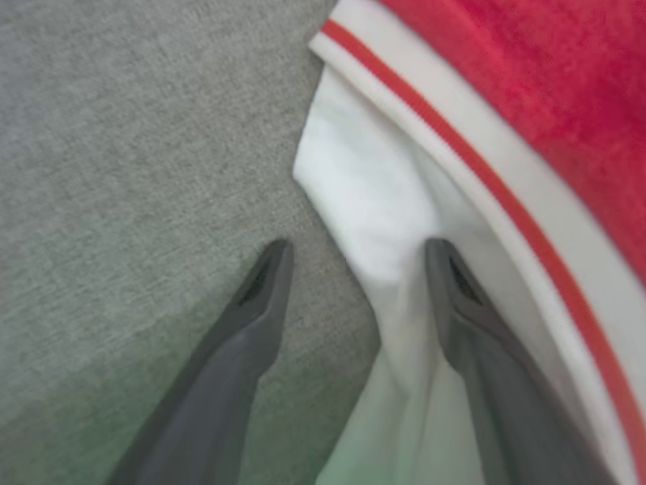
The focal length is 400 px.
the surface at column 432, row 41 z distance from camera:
8.7 centimetres
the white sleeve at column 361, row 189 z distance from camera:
9.5 centimetres
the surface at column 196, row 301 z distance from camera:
9.1 centimetres
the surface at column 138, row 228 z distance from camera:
8.8 centimetres
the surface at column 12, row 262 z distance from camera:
8.4 centimetres
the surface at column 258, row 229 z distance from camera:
9.2 centimetres
